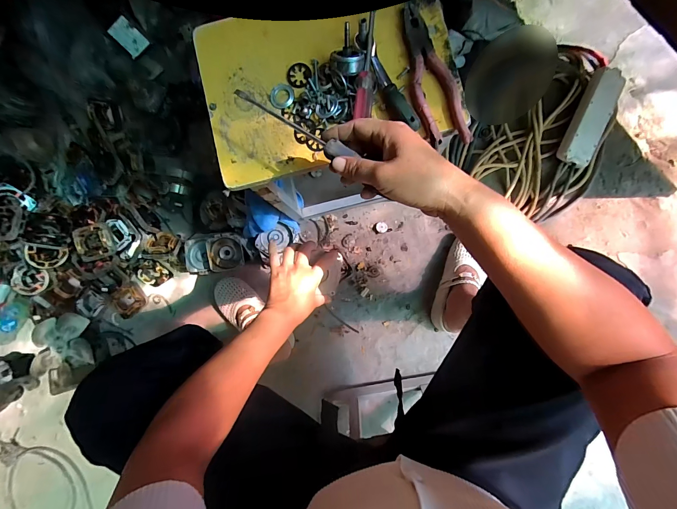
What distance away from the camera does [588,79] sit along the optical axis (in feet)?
2.51

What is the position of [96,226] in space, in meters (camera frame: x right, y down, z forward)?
(-0.588, -0.069, 0.779)

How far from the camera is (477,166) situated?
795mm

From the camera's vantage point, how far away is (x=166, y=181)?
0.82 meters

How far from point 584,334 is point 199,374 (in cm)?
38.4

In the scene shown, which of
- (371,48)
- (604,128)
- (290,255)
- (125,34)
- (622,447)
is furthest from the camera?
(125,34)

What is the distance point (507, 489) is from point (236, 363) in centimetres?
34.4

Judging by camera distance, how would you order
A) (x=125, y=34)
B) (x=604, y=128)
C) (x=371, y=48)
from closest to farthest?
(x=371, y=48) < (x=604, y=128) < (x=125, y=34)

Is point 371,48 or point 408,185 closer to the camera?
point 408,185

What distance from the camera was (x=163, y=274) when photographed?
0.86 metres

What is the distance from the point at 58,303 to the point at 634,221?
1.44 m

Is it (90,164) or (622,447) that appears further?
(90,164)

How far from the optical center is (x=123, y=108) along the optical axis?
906 millimetres

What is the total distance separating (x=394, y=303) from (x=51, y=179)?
1.04m

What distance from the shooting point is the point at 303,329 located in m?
0.83

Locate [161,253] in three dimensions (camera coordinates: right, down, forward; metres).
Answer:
(-0.443, -0.002, 0.804)

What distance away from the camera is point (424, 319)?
2.647ft

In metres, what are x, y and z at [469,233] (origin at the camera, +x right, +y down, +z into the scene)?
(0.117, -0.019, 0.286)

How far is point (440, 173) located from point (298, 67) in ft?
0.92

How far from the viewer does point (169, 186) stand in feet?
2.72

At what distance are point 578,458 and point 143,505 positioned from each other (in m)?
0.43

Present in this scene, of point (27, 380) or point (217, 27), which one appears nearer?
point (217, 27)

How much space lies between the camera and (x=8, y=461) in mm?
850
